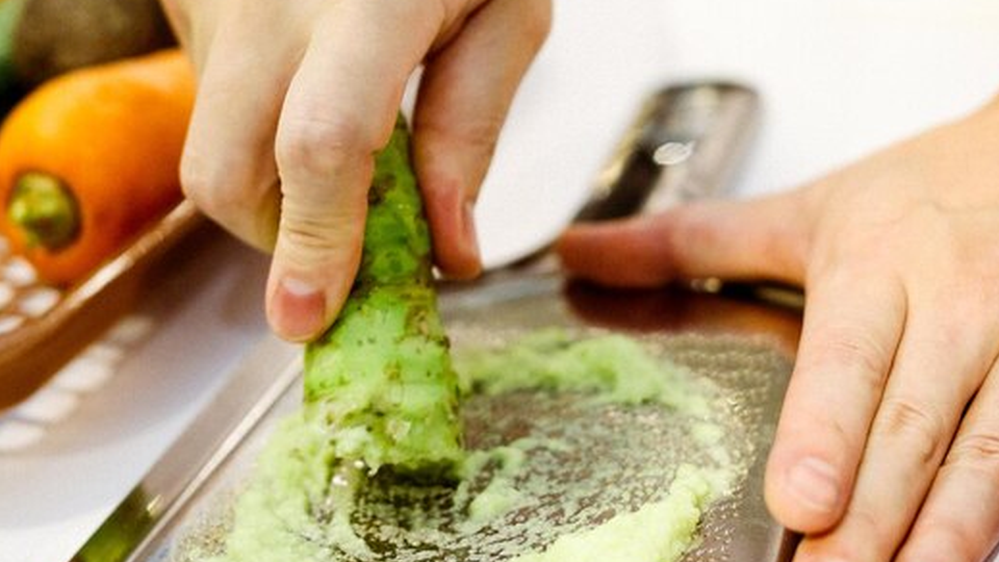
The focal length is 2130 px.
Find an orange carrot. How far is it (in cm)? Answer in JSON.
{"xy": [91, 162], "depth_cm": 51.1}
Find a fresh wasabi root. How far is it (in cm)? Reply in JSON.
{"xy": [387, 341], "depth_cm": 42.1}
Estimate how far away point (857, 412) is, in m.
0.402
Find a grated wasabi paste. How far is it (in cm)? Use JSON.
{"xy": [484, 499], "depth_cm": 41.6}
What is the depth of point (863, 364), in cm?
41.1
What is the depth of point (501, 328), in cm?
47.6
